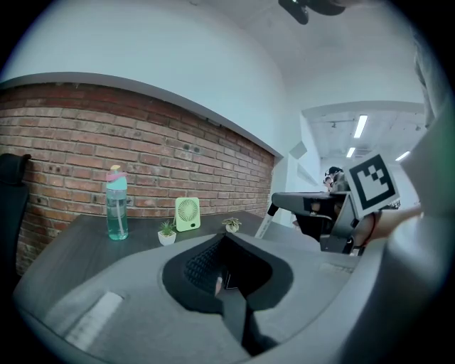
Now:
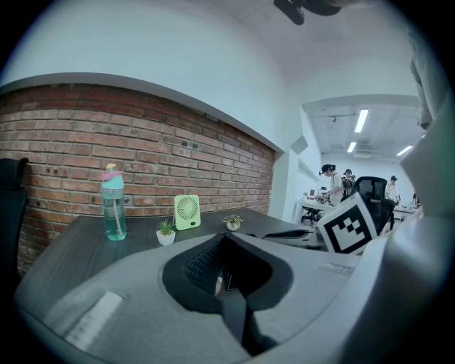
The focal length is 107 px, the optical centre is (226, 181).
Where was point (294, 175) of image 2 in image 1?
[293, 179]
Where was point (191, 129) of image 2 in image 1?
[193, 133]
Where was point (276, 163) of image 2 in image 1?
[275, 167]
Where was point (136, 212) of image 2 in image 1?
[137, 213]
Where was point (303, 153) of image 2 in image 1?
[302, 158]
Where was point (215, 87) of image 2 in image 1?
[218, 93]
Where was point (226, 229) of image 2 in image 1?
[225, 231]
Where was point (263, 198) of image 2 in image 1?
[261, 202]
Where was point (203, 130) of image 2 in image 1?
[205, 134]
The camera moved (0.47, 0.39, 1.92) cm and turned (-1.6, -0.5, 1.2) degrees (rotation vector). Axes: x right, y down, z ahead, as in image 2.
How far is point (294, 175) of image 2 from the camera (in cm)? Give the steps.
Same point in image 1: (293, 179)
Lens distortion: too large to triangulate
Depth by eye ≈ 132.9 cm
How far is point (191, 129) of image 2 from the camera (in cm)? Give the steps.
Same point in image 1: (193, 133)
Lens distortion: small
With the camera's turn undone = (193, 133) rotated by (1.6, 0.5, -1.2) degrees = (193, 130)
Shift in x = 193 - 191 = 2 px, too small to triangulate
Depth by eye ≈ 62.8 cm
